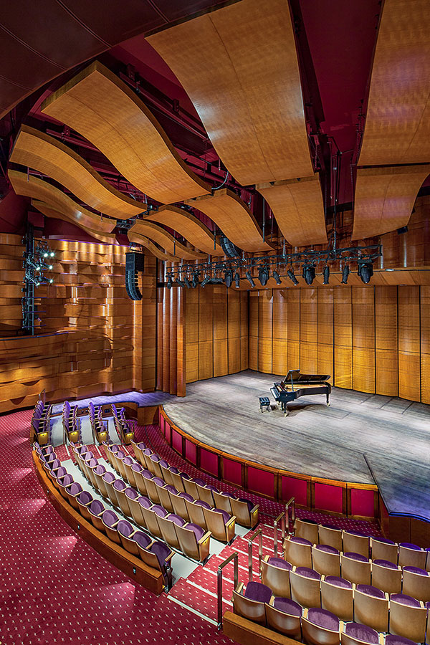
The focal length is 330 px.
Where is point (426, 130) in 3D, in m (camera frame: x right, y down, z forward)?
(2.01, -1.82, 3.13)

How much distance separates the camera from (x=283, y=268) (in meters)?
8.66

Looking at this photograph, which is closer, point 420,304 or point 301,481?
point 301,481

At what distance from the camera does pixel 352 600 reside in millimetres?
2602

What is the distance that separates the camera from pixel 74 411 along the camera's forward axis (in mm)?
7152

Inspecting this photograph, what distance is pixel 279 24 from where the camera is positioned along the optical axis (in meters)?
2.29

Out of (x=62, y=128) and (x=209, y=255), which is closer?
(x=62, y=128)

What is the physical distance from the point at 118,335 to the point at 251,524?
22.2 feet

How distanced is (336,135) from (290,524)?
534 centimetres

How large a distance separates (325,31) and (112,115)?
2.10 metres

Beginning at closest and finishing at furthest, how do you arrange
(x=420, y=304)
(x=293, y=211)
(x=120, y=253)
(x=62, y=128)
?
(x=62, y=128) → (x=293, y=211) → (x=420, y=304) → (x=120, y=253)

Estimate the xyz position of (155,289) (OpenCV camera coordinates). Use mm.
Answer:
(-1795, -990, 10000)

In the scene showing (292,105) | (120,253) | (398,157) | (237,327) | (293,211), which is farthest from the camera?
(237,327)

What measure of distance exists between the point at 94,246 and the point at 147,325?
2675mm

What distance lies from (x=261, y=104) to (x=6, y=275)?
7351 millimetres

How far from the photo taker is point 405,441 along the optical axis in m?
6.00

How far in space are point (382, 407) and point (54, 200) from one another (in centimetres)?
849

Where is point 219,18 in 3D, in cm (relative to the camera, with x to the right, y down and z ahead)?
(3, -210, 228)

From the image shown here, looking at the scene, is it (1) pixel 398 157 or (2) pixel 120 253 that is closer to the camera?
(1) pixel 398 157

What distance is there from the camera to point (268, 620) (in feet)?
7.95

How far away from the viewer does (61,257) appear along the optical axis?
8750 mm

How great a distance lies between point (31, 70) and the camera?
1.84 metres

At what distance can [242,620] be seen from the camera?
2447 mm
